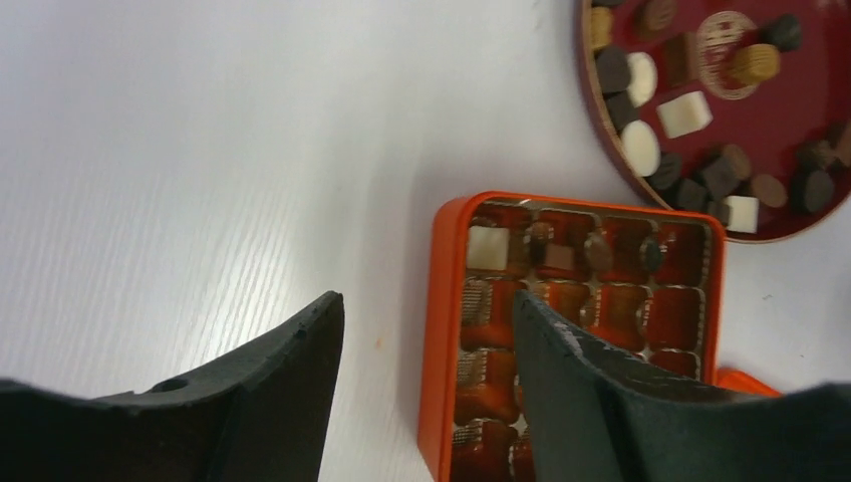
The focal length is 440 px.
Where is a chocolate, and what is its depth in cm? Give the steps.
Location: (612, 65)
Edges: (608, 46), (617, 92)
Span in the image = sqrt((617 - 608)**2 + (92 - 46)**2) = 47 px
Real span ~ 3.2 cm
Distance = focal length * real span / span in the image = 440 * 3.2 / 47 = 30.0 cm
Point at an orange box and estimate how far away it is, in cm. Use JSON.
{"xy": [651, 310], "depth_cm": 29.4}
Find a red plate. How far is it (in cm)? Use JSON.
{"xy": [775, 115], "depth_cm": 36.5}
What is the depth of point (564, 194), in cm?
31.8
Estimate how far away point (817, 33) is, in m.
0.376
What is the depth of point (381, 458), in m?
0.284
